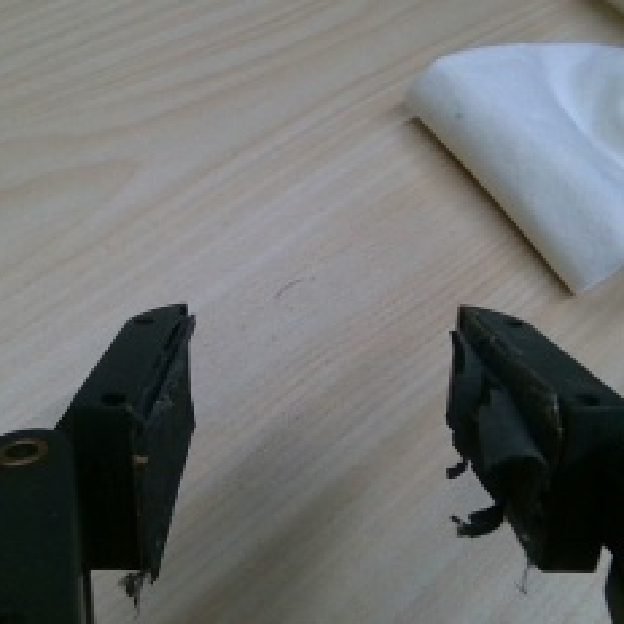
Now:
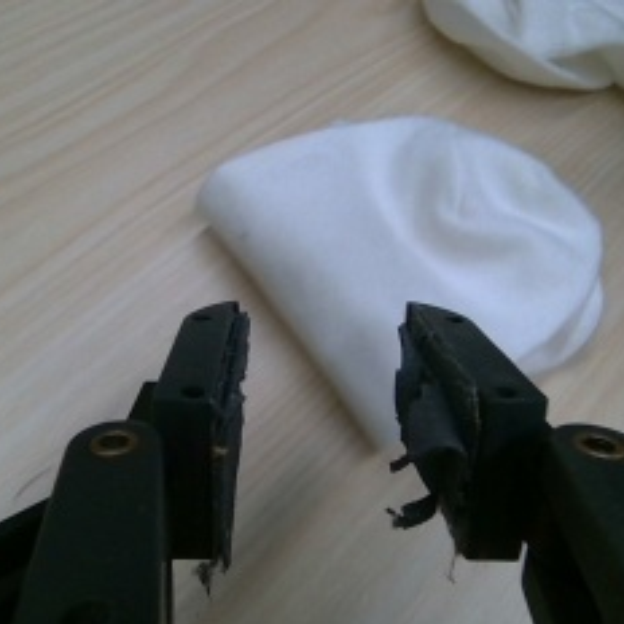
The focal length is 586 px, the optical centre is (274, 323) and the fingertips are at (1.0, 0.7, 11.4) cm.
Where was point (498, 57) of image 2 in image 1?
out of view
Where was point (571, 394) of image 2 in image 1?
out of view
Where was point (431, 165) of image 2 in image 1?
[612, 77]
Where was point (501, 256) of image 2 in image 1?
out of view
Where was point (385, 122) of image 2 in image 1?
[565, 45]
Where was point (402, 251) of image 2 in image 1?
[587, 141]
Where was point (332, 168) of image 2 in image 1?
[529, 72]
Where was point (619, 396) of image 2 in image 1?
out of view
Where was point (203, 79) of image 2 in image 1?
[391, 9]
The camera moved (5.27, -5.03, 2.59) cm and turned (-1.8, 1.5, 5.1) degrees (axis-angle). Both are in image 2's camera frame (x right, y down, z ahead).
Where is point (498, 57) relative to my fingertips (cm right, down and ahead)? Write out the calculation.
Same point in image 1: out of view, so can't triangulate
Depth by eye: about 20.6 cm
Right of the camera = (x - centre x) * depth / focal length = (498 - 274) * 20.6 / 586 = 7.9 cm
Down from the camera = (y - centre y) * depth / focal length = (57 - 323) * 20.6 / 586 = -9.4 cm
Offset = (right, down, depth) - fingertips = (7.9, -9.4, 20.6) - (1.0, 0.7, 11.4) = (6.9, -10.1, 9.2) cm
Between the fingers? no
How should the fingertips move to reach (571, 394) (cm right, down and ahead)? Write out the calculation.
Same point in image 1: out of view, so can't triangulate
Depth by eye: about 15.2 cm
Right of the camera = (x - centre x) * depth / focal length = (571 - 274) * 15.2 / 586 = 7.7 cm
Down from the camera = (y - centre y) * depth / focal length = (394 - 323) * 15.2 / 586 = 1.8 cm
Offset = (right, down, depth) - fingertips = (7.7, 1.8, 15.2) - (1.0, 0.7, 11.4) = (6.7, 1.1, 3.8) cm
Between the fingers? no
